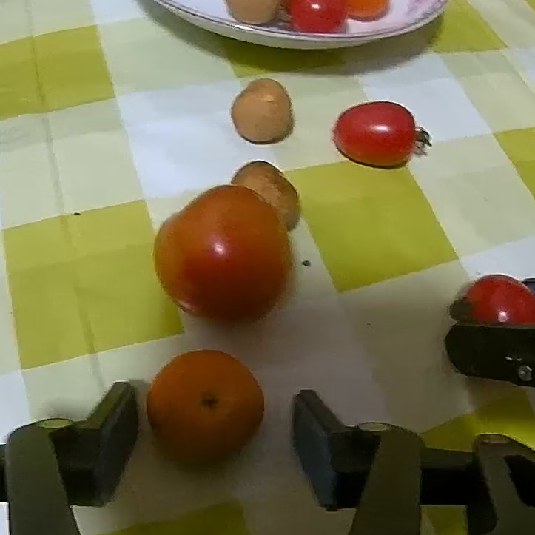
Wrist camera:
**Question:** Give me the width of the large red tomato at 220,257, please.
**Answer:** roughly 40 millimetres

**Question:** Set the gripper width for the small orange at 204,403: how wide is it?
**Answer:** roughly 31 millimetres

